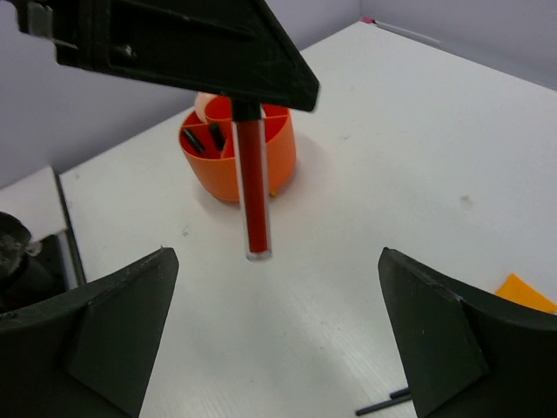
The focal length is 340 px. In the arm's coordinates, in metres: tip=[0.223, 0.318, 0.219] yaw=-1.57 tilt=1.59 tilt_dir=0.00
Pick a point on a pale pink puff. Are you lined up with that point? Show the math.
Pale pink puff: pixel (200, 107)
Where the gripper would land if lowered straight down: (322, 389)
Offset right in the image ≈ -0.128 m
Offset up in the image ≈ 0.326 m
Image right, in the arm's axes = (cos(yaw), sin(yaw)) = (cos(-1.57), sin(-1.57)) = (0.001, -1.000)
Image up, in the arm's axes = (-sin(yaw), cos(yaw)) = (1.000, 0.001)
Move = offset right · image right + offset up · image up = -0.128 · (0.001, -1.000) + 0.326 · (1.000, 0.001) = (0.326, 0.128) m
Goal = tip + move = (0.223, 0.318) + (0.326, 0.128) = (0.549, 0.446) m
Distance to move = √(0.326² + 0.128²) = 0.350 m
Lined up (within 0.02 m)? 0.350 ≥ 0.02, so no
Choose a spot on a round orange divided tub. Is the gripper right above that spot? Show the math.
Round orange divided tub: pixel (222, 176)
Where the gripper would land if lowered straight down: (322, 389)
Offset right in the image ≈ -0.097 m
Offset up in the image ≈ 0.224 m
Image right, in the arm's axes = (cos(yaw), sin(yaw)) = (cos(-1.57), sin(-1.57)) = (0.001, -1.000)
Image up, in the arm's axes = (-sin(yaw), cos(yaw)) = (1.000, 0.001)
Move = offset right · image right + offset up · image up = -0.097 · (0.001, -1.000) + 0.224 · (1.000, 0.001) = (0.224, 0.097) m
Goal = tip + move = (0.223, 0.318) + (0.224, 0.097) = (0.447, 0.415) m
Distance to move = √(0.224² + 0.097²) = 0.244 m
Lined up (within 0.02 m)? 0.244 ≥ 0.02, so no
